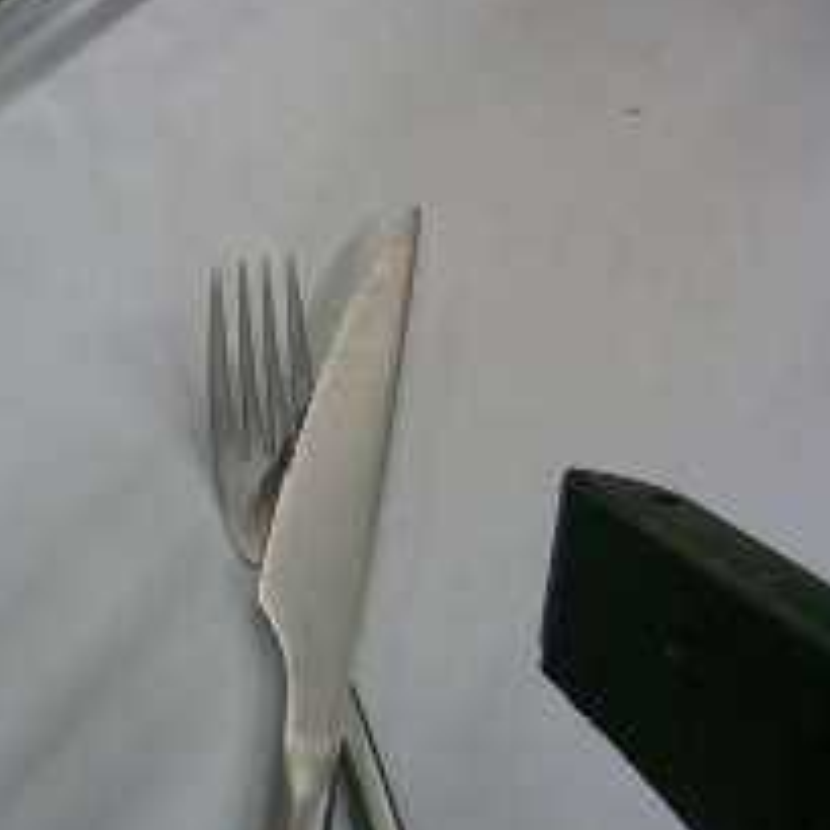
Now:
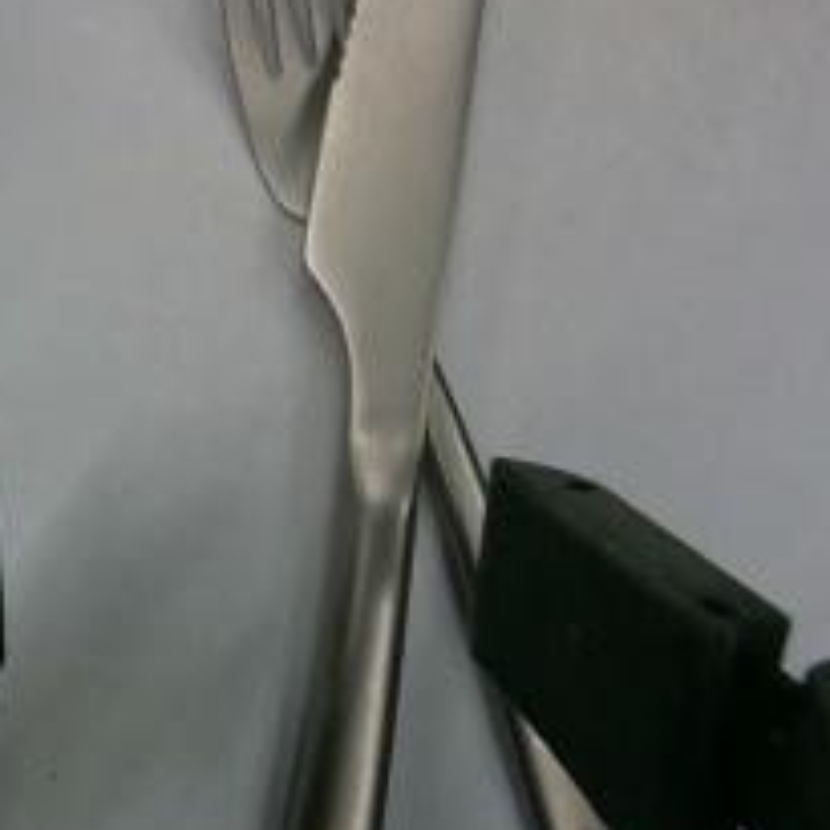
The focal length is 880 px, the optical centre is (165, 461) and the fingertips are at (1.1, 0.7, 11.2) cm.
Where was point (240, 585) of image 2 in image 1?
out of view
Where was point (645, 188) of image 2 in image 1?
[510, 568]
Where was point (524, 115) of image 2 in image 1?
[422, 507]
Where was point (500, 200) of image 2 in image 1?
[404, 566]
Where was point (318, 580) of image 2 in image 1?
out of view
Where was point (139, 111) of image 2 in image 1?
[141, 473]
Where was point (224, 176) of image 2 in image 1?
[201, 529]
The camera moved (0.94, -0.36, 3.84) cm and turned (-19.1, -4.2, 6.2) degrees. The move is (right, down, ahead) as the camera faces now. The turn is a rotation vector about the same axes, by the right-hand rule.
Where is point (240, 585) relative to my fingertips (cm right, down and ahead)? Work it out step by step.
Same point in image 1: out of view, so can't triangulate
Depth by eye ≈ 13.0 cm
Right of the camera = (x - centre x) × depth / focal length = (240 - 165) × 13.0 / 880 = 1.1 cm
Down from the camera = (y - centre y) × depth / focal length = (585 - 461) × 13.0 / 880 = 1.8 cm
From the fingertips = (right, down, depth) - fingertips = (1.1, 1.8, 13.0) - (1.1, 0.7, 11.2) = (0.0, 1.1, 1.8) cm
Between the fingers? maybe
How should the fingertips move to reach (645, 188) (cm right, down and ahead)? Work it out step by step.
Same point in image 1: (510, 568)
Lens distortion: small
Corrected for the turn = (510, 568) rotated by (19.1, 4.2, -6.2) degrees = (590, 226)
Disparity in x = 590 - 645 = -55 px
Pixels from centre = 590 - 165 = 425 px
Depth = (focal length × move right - pixels from centre × move ahead) / disparity = (880 × 0.94 - 425 × 3.84) / (-55) = (827.2 - 1632) / (-55) = -804.8 / (-55) = 14.6 cm
Right of the camera ≈ 8.1 cm
Down from the camera ≈ -4.6 cm
From the fingertips = (right, down, depth) - fingertips = (8.1, -4.6, 14.6) - (1.1, 0.7, 11.2) = (7.0, -5.3, 3.4) cm
Between the fingers? no
